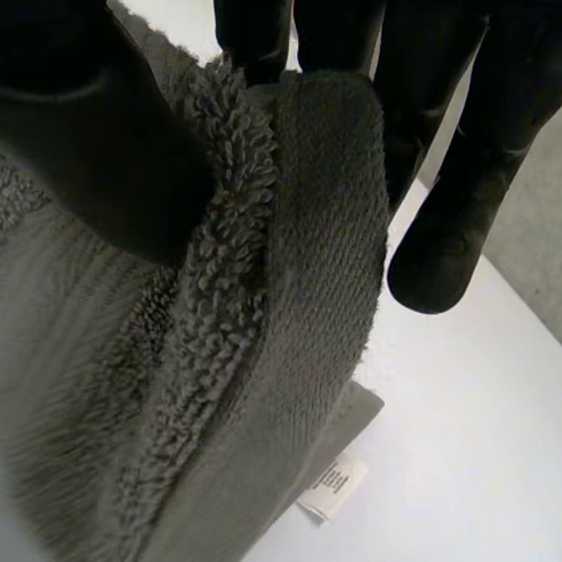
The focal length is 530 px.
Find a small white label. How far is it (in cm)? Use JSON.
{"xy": [334, 490], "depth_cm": 26.5}
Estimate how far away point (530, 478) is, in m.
0.39
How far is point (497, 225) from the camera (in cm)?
61.9
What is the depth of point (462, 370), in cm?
41.8
